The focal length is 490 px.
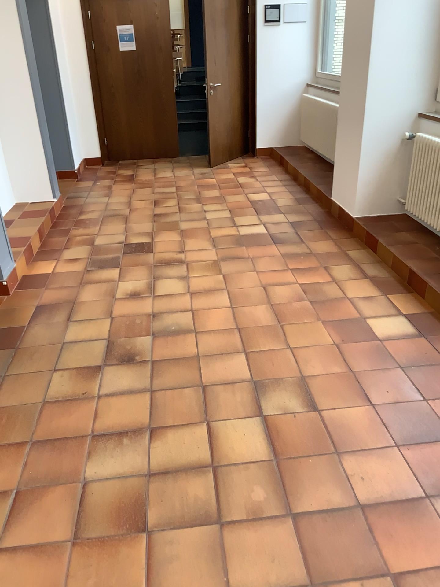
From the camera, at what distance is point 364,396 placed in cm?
224

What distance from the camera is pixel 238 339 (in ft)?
8.94

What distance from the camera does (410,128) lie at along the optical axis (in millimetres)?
3863

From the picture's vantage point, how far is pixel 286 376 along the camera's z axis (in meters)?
2.41

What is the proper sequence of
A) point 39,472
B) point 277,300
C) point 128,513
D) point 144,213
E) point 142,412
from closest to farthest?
point 128,513 < point 39,472 < point 142,412 < point 277,300 < point 144,213

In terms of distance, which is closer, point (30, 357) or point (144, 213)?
point (30, 357)

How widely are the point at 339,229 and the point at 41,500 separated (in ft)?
10.5

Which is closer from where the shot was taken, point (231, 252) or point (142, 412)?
point (142, 412)

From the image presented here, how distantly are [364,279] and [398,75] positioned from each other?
1.63 metres

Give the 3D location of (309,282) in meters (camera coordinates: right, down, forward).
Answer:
(0.62, -0.03, 3.34)

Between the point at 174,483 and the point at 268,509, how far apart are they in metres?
0.36

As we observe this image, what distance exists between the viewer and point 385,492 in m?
1.77

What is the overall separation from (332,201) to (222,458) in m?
3.27

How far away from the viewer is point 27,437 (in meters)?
2.07

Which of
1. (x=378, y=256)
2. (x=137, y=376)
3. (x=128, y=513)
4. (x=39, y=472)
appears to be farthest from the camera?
(x=378, y=256)

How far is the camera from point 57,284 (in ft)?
11.3

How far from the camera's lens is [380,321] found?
2840 millimetres

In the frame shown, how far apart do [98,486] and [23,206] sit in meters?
3.67

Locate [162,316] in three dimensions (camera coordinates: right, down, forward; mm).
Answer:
(-343, 178, 2969)

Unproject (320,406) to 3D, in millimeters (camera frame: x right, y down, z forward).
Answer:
(458, 534, 2197)

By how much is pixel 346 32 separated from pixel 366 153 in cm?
110

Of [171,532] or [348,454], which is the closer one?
[171,532]

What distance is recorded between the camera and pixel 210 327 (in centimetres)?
284
